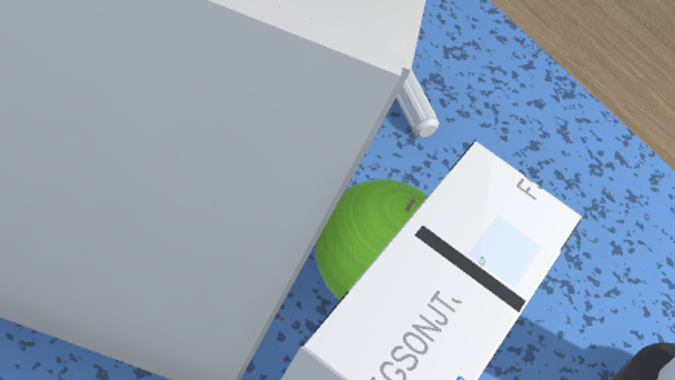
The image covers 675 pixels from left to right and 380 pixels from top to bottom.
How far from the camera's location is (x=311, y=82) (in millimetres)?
441

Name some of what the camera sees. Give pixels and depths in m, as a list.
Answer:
- box (389, 362): 0.418 m

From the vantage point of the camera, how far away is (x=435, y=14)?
2.947ft

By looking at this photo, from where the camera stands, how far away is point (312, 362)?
411mm

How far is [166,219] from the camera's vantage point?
0.52m

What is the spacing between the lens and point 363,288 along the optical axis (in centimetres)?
43.5

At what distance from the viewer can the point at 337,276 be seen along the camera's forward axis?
651 mm

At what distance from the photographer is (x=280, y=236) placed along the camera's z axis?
51.2 centimetres

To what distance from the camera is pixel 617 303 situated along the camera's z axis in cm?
76.7
